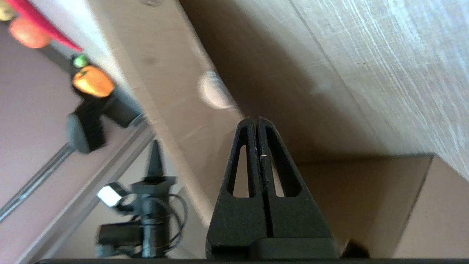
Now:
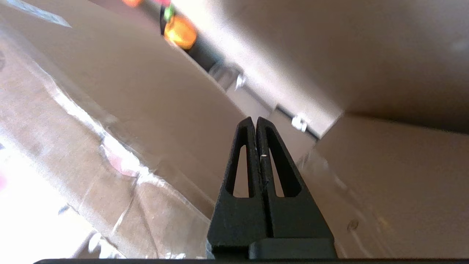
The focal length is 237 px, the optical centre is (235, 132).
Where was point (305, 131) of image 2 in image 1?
hidden
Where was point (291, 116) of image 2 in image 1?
hidden
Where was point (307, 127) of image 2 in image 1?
hidden
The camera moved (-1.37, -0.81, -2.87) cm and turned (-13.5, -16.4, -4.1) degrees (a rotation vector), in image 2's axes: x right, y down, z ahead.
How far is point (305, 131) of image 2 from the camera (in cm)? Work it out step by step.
In image 1: hidden, so can't triangulate
Depth ≈ 78.8 cm
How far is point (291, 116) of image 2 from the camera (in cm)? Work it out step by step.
In image 1: hidden, so can't triangulate
Depth ≈ 79.6 cm
